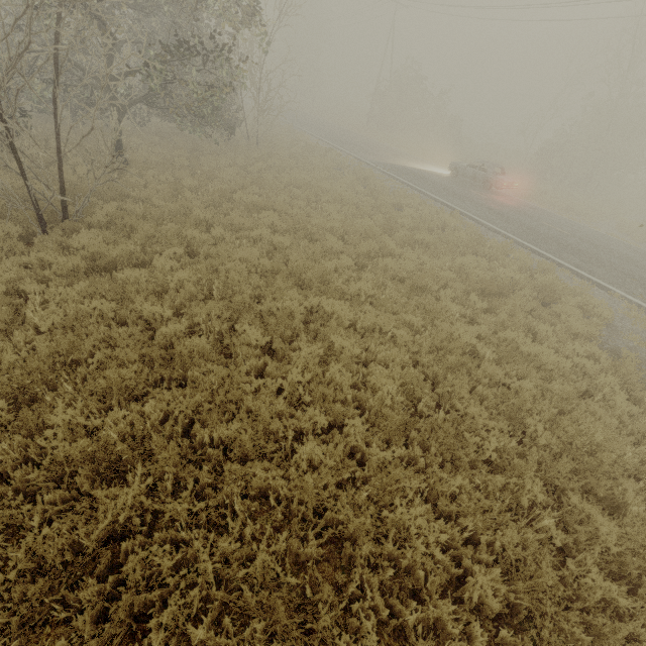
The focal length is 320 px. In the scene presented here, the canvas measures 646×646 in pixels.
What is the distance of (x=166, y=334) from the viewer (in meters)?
5.73

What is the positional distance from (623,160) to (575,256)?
19.1 metres

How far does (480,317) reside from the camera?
793 cm

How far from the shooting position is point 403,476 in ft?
13.4

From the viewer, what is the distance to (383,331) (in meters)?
6.71

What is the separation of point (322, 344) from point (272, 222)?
5879 millimetres

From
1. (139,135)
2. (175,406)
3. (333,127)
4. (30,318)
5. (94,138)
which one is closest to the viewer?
(175,406)

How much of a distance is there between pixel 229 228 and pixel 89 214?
3470 mm

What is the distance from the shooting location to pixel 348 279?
333 inches

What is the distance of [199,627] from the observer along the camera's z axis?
112 inches

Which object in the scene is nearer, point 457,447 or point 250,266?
point 457,447

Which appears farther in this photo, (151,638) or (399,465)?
(399,465)

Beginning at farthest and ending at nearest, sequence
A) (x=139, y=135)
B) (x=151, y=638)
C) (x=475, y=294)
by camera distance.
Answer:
(x=139, y=135), (x=475, y=294), (x=151, y=638)

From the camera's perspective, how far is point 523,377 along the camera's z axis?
6289mm

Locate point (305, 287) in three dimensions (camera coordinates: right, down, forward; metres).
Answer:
(-0.43, -0.88, 7.90)

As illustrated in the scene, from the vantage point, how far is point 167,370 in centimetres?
506

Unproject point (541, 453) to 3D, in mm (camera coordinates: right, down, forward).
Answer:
(3378, 2020, 4992)

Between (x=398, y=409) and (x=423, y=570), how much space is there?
216cm

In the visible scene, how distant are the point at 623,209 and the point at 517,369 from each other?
26385 millimetres

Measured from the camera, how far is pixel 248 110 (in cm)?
3259

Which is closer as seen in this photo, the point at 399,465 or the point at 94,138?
the point at 399,465
